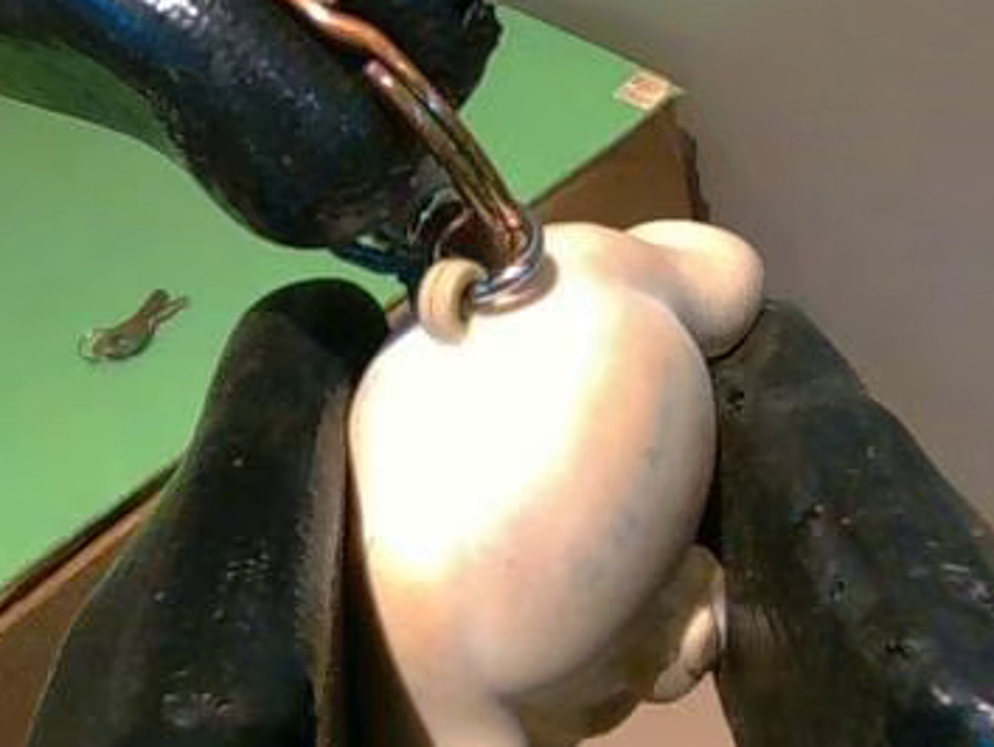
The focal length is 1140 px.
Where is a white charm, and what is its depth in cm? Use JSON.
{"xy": [532, 453], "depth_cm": 7.3}
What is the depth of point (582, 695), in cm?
7.7
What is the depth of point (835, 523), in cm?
6.6
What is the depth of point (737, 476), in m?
0.077
